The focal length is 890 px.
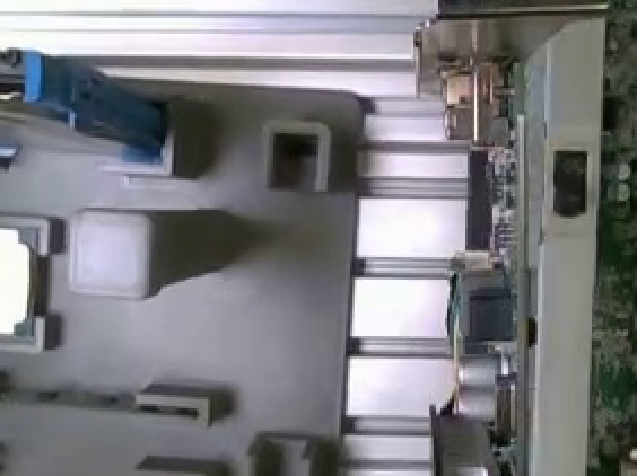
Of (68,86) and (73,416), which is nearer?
(68,86)

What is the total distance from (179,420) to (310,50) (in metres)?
0.188

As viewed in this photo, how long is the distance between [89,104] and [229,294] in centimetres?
14.5

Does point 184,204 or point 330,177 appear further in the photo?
point 184,204

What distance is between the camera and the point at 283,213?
438 mm

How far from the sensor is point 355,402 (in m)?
0.440

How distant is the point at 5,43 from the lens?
18.19 inches

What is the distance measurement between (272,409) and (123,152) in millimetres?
142

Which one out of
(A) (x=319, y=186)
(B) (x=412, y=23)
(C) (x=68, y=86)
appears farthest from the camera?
(B) (x=412, y=23)

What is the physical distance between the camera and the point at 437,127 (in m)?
0.434

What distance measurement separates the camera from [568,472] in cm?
25.9

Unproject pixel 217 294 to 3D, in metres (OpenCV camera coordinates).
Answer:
(-0.048, 0.028, 0.442)

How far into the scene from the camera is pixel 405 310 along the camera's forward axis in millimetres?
437

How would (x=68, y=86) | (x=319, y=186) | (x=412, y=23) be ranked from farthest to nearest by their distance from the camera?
(x=412, y=23) → (x=319, y=186) → (x=68, y=86)

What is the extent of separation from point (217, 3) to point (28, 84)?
0.181m

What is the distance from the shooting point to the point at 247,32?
446 mm

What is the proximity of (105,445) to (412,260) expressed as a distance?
0.579ft

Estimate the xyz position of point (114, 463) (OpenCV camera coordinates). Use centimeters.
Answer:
(-10.0, 11.2, 44.7)

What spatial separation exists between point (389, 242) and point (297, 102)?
82mm

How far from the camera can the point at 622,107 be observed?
1.306 feet

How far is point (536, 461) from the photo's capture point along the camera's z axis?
260mm

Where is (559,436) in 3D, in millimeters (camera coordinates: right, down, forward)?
(72, 59, 259)
